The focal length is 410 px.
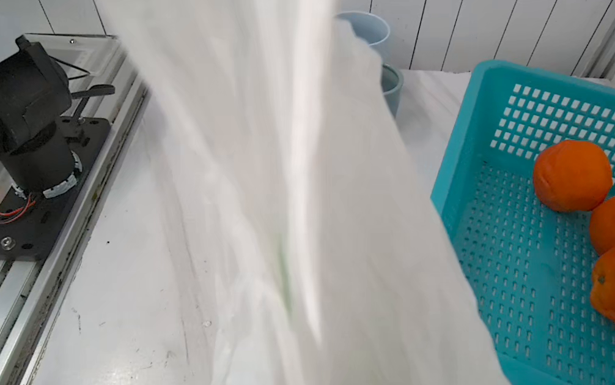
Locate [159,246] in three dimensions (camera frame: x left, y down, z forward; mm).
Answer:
(151, 52, 423)

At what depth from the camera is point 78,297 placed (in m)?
0.386

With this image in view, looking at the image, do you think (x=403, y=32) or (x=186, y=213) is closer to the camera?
(x=186, y=213)

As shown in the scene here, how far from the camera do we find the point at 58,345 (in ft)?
1.169

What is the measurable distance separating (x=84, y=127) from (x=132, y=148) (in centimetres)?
6.5

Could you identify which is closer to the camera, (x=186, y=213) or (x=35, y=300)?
(x=35, y=300)

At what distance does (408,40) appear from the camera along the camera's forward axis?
0.662 m

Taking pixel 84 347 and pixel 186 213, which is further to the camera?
pixel 186 213

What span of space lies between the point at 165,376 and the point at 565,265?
40.0 centimetres

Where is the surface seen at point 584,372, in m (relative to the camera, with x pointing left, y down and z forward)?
(-0.243, 0.148, 0.349)

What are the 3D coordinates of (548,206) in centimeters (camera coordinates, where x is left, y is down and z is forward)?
(-26.9, 1.5, 45.2)

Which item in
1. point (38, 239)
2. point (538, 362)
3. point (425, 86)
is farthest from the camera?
point (425, 86)

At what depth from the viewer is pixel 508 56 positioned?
0.678 m

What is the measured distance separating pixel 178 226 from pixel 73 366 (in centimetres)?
15.3

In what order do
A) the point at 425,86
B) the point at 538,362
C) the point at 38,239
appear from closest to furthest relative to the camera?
the point at 538,362
the point at 38,239
the point at 425,86

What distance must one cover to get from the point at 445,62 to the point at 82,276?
60.2cm

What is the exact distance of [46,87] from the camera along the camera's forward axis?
15.10 inches

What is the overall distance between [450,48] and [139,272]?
0.559 metres

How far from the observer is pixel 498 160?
1.655 ft

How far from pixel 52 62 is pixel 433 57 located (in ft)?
1.772

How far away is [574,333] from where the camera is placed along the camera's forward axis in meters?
0.371

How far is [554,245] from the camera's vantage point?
0.432 metres

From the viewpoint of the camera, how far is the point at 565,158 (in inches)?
16.70
